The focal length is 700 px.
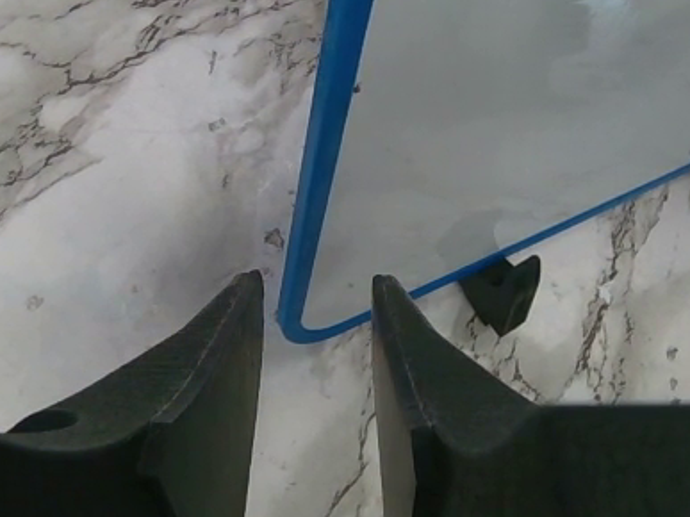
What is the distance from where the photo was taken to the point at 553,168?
0.201m

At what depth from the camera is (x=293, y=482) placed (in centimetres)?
21.9

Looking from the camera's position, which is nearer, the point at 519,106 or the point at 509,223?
the point at 519,106

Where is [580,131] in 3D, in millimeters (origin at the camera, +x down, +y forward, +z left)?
(-35, 189, -65)

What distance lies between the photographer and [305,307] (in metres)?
0.188

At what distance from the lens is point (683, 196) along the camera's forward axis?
0.986 feet

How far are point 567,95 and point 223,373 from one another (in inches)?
4.47

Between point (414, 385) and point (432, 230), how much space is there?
0.107m

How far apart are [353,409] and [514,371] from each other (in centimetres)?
6.3

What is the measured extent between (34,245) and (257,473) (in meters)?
0.095

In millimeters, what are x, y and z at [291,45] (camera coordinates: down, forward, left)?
(-77, 249, 19)

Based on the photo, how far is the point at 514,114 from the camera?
16.1 cm

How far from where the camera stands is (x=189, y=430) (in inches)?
3.15

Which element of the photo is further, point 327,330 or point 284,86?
point 284,86

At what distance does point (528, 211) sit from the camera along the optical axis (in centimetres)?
22.0

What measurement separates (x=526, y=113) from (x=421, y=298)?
9.8 centimetres

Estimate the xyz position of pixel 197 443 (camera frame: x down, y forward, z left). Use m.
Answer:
(0.022, 0.084, 0.017)

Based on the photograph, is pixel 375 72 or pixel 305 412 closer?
pixel 375 72

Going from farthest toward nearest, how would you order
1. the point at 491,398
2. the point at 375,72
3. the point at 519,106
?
the point at 519,106 > the point at 375,72 > the point at 491,398

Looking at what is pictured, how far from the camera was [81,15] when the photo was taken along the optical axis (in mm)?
224

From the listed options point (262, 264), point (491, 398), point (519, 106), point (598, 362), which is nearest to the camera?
point (491, 398)

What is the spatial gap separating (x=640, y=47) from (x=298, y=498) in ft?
0.527

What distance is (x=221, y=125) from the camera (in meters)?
0.234
